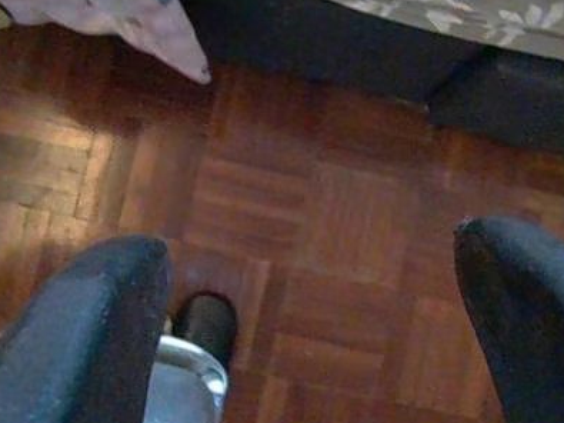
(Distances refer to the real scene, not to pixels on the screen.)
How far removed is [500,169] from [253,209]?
1.000 feet

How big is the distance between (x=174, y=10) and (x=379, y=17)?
15.5cm

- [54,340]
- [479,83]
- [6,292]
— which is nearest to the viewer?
[54,340]

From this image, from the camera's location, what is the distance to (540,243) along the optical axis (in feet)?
0.264

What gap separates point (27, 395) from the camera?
58mm

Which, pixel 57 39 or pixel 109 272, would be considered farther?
pixel 57 39

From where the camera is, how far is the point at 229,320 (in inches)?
25.94

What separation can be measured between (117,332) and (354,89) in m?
0.641

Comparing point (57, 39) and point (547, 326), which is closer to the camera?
point (547, 326)

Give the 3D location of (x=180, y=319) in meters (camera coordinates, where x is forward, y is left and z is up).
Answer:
(0.648, 0.115, -0.122)

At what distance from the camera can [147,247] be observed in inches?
3.62

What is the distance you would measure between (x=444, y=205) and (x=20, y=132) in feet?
1.661

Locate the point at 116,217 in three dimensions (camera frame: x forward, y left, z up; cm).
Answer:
(67.1, 19.3, -0.8)

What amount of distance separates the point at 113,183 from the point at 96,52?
0.155 m

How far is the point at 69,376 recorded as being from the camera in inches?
2.41

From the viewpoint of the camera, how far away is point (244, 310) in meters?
0.676

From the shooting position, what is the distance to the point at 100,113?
0.672 m

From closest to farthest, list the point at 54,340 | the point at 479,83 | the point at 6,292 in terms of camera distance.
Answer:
1. the point at 54,340
2. the point at 479,83
3. the point at 6,292

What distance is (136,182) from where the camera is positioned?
0.671 m

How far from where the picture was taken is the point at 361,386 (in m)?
0.680

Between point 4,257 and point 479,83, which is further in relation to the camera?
point 4,257

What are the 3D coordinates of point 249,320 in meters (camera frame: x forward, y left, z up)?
(0.678, 0.039, -0.130)

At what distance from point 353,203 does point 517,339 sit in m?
0.600
